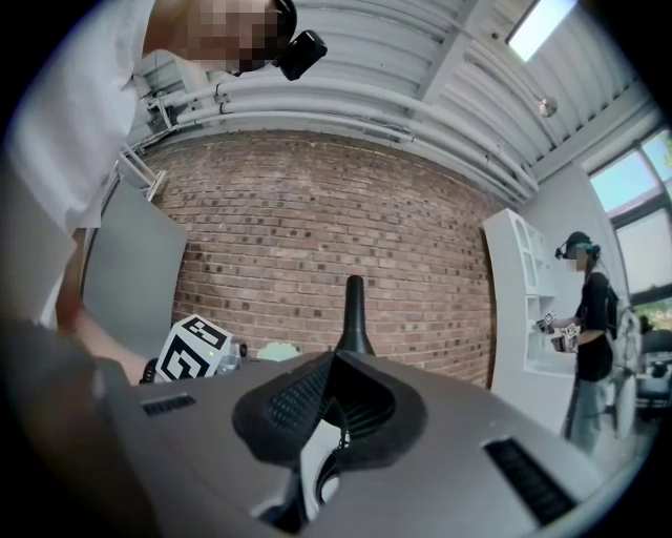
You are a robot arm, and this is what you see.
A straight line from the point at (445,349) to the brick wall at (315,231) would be 106.8 cm long.
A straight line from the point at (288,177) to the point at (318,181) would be 20.1 cm long.
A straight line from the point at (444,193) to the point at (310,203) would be 112.2 cm long.
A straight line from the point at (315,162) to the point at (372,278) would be 88.0 cm long.
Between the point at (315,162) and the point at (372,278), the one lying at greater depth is the point at (315,162).
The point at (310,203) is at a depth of 89.6 cm.
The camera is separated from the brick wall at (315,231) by 85.9 cm.
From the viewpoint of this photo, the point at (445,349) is 81.5 cm away.
